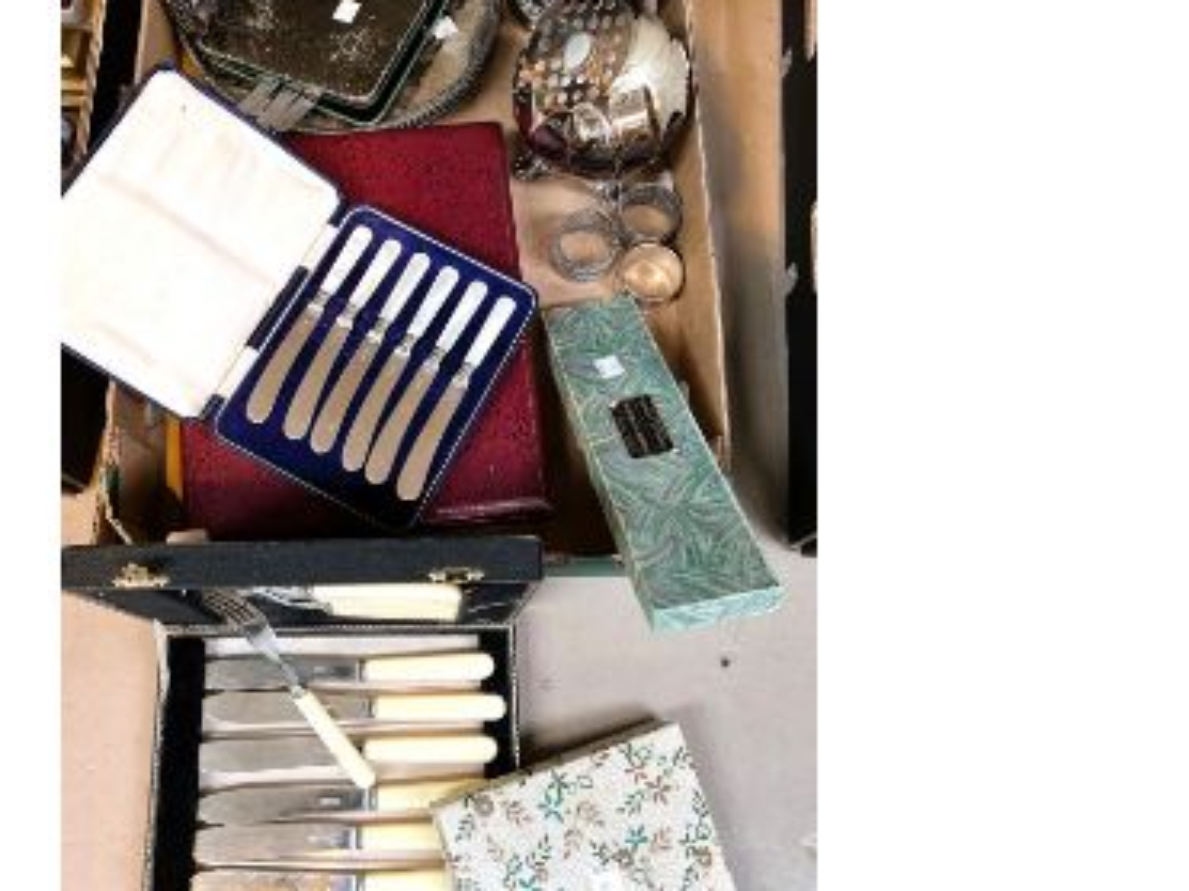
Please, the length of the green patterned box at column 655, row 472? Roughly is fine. 0.2 metres
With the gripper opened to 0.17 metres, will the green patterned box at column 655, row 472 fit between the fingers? yes
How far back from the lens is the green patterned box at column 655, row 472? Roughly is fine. 1.3 metres
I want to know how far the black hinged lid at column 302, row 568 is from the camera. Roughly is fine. 1.2 metres
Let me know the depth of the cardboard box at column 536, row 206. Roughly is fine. 1.5 metres
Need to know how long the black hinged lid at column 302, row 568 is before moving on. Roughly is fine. 0.3 metres
